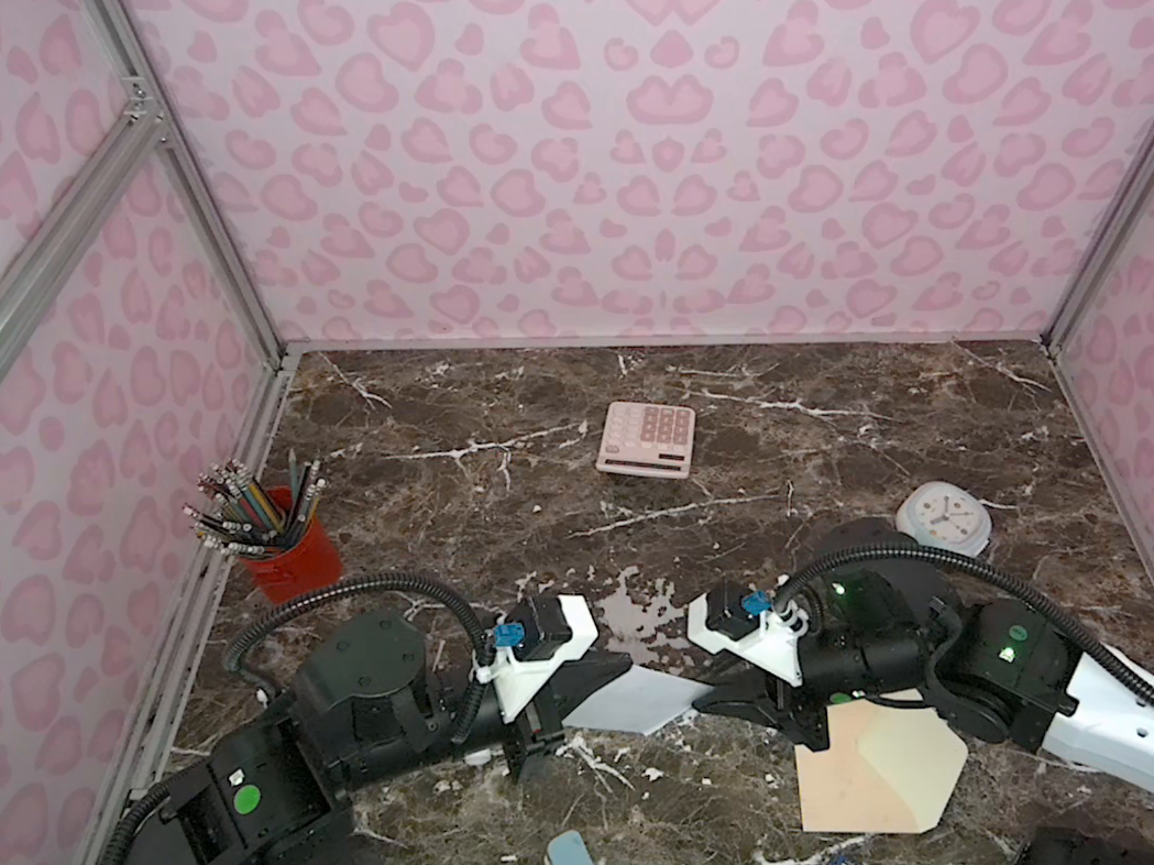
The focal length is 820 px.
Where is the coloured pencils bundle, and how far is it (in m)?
(234, 512), 0.864 m
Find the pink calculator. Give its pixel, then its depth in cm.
(645, 440), 109.3 cm
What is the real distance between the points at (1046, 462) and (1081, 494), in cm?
5.8
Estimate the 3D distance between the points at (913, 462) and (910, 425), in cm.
6.4
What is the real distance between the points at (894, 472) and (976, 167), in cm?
40.5
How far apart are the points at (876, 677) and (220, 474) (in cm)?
67.2
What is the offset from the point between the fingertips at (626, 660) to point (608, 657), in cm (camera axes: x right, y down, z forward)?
-1.3, -0.7, -1.7
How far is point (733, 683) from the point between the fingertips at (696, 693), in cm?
5.7
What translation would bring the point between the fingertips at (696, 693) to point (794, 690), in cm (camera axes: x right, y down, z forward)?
6.4, -2.9, -7.9
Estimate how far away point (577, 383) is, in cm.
118.5
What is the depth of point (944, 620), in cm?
55.3
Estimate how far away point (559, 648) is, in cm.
51.0
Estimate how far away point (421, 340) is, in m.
1.268
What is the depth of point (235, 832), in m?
0.464
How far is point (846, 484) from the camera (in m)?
1.067
